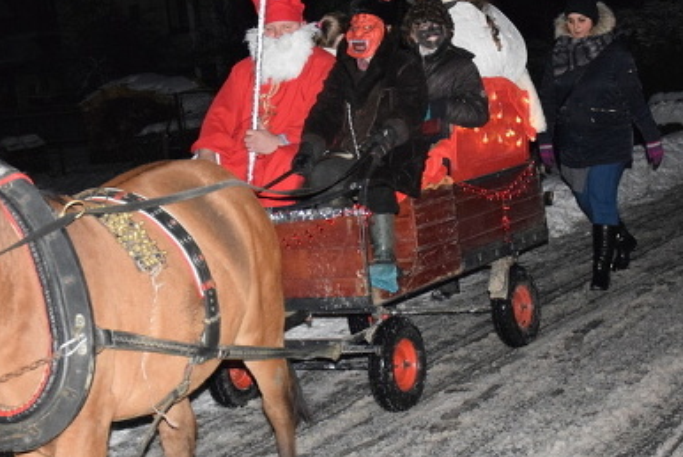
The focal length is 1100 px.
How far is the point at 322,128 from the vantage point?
630 centimetres

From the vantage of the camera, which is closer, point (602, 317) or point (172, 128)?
point (602, 317)

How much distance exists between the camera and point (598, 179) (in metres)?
8.44

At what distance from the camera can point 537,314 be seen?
7302 mm

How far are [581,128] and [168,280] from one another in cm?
508

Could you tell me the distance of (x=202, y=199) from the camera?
15.2ft

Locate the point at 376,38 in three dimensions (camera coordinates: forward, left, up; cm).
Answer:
(653, -20, 114)

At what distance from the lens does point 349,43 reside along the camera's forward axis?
21.6 feet

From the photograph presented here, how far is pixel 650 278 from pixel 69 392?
592cm

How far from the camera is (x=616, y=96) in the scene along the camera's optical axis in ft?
27.2

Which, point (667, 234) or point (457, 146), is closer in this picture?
point (457, 146)

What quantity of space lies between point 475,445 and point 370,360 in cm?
74

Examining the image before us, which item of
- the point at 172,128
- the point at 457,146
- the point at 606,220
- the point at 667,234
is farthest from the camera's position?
the point at 172,128

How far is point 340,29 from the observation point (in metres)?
6.78

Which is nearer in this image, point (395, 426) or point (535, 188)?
point (395, 426)

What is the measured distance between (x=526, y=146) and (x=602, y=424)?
8.23ft

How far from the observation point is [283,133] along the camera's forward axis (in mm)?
6566

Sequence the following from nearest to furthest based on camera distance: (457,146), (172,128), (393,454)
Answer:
1. (393,454)
2. (457,146)
3. (172,128)

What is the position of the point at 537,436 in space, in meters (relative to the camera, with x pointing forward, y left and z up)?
(5.53, -0.96, -1.02)

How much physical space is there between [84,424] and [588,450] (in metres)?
2.63

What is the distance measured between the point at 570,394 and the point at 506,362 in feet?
2.58

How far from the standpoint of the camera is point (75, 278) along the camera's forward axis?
3591 millimetres

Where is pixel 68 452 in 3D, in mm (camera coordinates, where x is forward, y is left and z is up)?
(3629, 904, -738)
